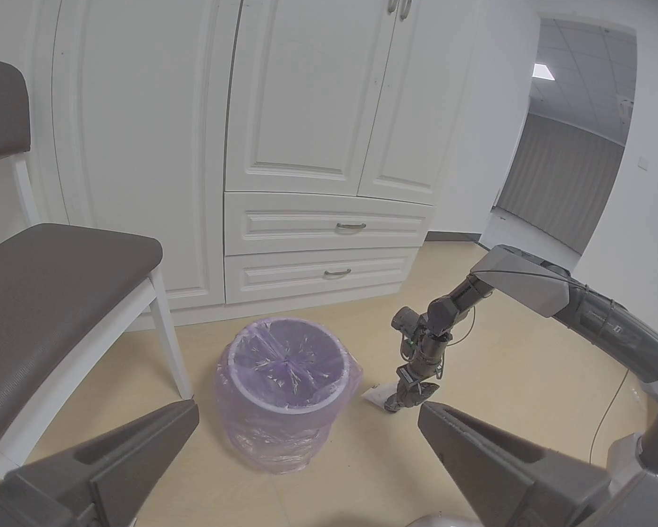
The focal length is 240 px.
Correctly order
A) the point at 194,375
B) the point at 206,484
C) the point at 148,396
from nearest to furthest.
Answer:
the point at 206,484
the point at 148,396
the point at 194,375

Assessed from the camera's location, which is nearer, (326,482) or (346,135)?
(326,482)

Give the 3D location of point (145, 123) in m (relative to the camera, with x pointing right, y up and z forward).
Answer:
(-0.382, 0.312, 0.402)

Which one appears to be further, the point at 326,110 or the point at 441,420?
the point at 326,110

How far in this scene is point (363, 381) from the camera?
69.7cm

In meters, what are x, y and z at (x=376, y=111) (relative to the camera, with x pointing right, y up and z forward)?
(0.139, 0.432, 0.639)

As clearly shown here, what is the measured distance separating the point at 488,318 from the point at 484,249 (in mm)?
1368

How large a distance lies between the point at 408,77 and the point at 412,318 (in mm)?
676

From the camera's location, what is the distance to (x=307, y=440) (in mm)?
376

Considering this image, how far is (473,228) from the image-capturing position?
222.7cm

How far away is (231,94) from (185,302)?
587 millimetres

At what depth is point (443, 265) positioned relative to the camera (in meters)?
1.620

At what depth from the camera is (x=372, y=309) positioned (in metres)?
1.019

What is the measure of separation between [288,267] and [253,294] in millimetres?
150

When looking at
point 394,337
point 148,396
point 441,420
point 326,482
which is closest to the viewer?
point 441,420

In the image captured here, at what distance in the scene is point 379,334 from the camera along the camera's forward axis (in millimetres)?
892

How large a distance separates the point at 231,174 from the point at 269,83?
234mm

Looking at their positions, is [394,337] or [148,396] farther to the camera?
[394,337]

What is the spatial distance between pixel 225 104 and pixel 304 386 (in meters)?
0.627

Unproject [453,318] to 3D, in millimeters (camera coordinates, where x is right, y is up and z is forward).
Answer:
(220, -93, 402)

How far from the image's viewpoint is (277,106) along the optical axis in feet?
1.717

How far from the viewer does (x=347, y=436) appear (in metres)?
0.530

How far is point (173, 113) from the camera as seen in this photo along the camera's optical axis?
0.423m
